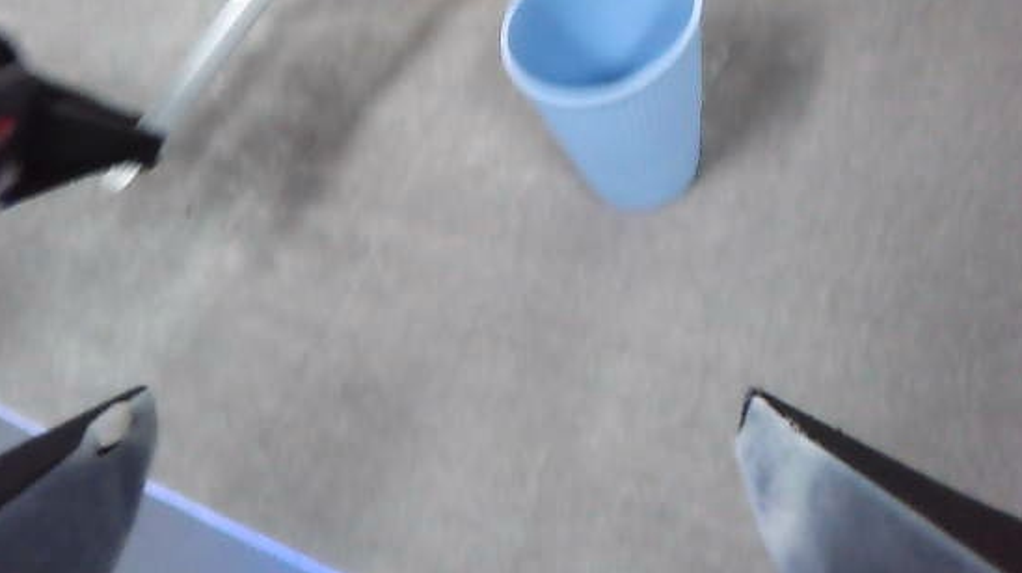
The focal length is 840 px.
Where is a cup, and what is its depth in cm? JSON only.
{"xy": [600, 39], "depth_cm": 39.7}
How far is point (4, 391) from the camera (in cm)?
51.7
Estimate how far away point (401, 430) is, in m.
0.406
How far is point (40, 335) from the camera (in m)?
0.530
